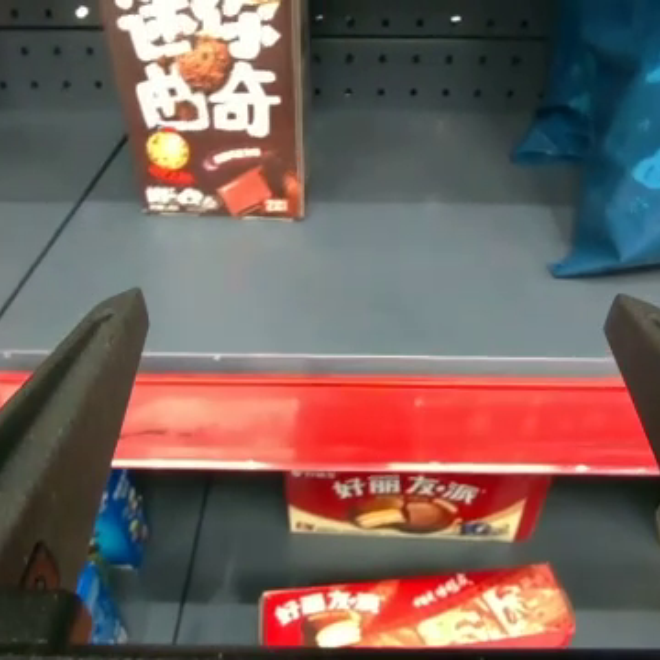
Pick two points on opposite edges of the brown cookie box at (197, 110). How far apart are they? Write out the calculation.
Actual span ≈ 9.1 cm
Opposite edges: (125, 110), (301, 110)
Apparent span = 301 − 125 = 176 px
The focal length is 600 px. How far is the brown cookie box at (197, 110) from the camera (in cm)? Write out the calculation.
Depth = focal length × actual span / apparent span = 600 × 9.1 / 176 = 31.0 cm
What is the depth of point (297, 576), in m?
0.607
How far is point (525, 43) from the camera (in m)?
0.454
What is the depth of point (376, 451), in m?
0.247
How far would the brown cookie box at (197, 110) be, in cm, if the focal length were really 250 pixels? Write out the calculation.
Depth = focal length × actual span / apparent span = 250 × 9.1 / 176 = 12.9 cm
